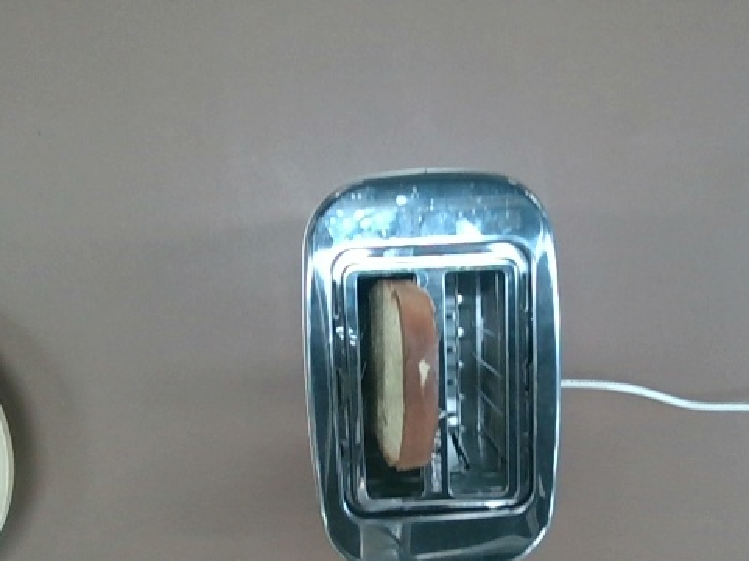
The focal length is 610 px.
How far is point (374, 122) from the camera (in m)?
0.513
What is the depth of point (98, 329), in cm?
53.4
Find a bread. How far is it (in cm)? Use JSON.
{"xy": [400, 309], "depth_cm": 31.3}
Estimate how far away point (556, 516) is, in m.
0.569
